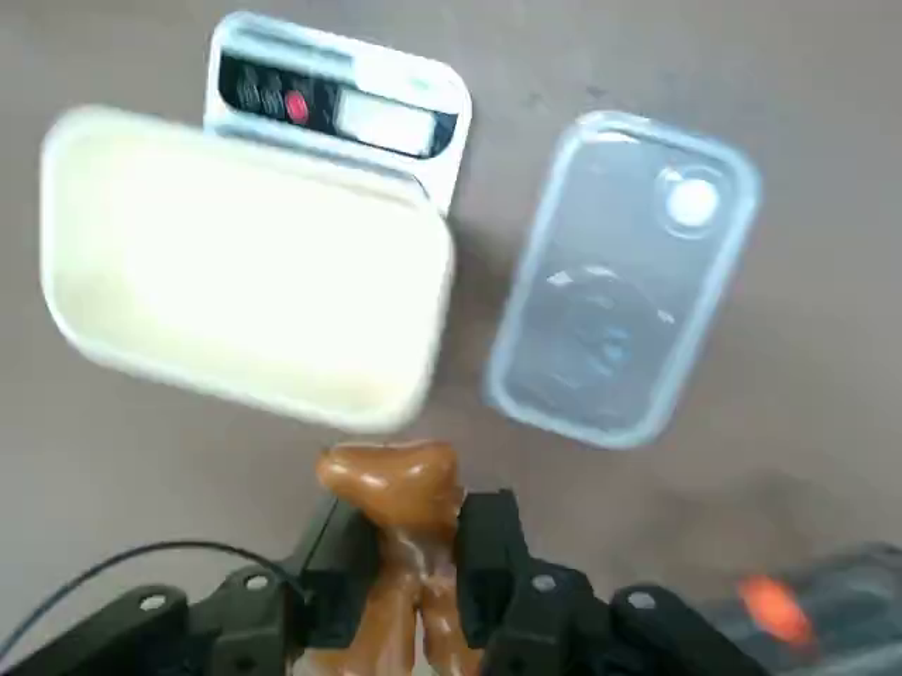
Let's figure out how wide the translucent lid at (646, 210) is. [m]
0.117 m
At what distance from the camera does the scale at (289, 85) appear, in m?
0.301 m
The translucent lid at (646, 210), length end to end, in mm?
193 mm
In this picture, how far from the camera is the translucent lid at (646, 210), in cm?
31.3 cm
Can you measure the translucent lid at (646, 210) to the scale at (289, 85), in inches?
8.4 in
